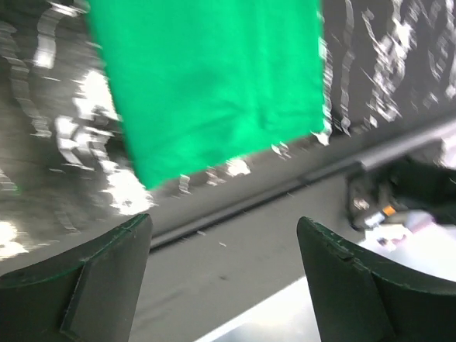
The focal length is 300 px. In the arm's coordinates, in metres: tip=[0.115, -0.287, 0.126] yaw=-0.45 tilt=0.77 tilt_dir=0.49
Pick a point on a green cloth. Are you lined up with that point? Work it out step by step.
Green cloth: at (215, 77)
Spot straight below the gripper: (160, 181)
Gap right in the picture ≈ 0.050 m
Gap up in the picture ≈ 0.078 m
Picture right, in the arm's axes = (cos(yaw), sin(yaw)) = (cos(-0.45), sin(-0.45)) = (0.900, -0.435)
Picture up, in the arm's axes = (-sin(yaw), cos(yaw)) = (0.435, 0.900)
Move = gap right × picture right + gap up × picture up = 0.050 × (0.900, -0.435) + 0.078 × (0.435, 0.900) = (0.079, 0.048) m
Goal = tip + move = (0.115, -0.287) + (0.079, 0.048) = (0.194, -0.239) m
Distance to move = √(0.079² + 0.048²) = 0.092 m
Lined up (within 0.02 m)? 0.092 ≥ 0.02, so no
